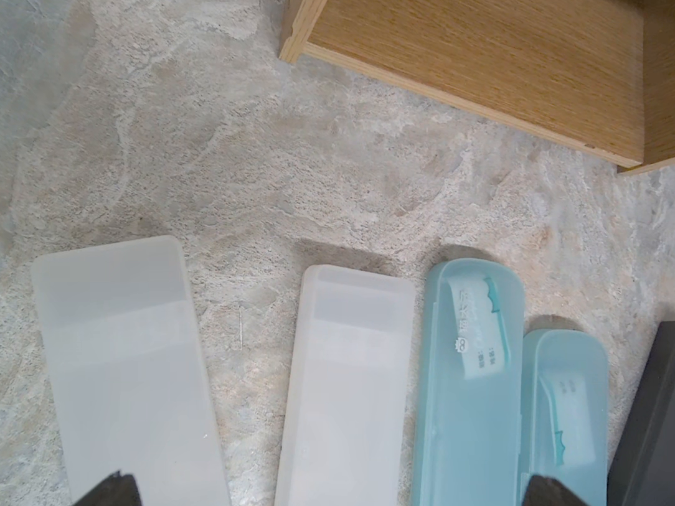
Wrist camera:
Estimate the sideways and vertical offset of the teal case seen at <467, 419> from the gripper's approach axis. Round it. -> right by 0.09 meters and down by 0.13 meters
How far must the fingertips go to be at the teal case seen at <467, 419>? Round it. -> approx. 0.21 meters
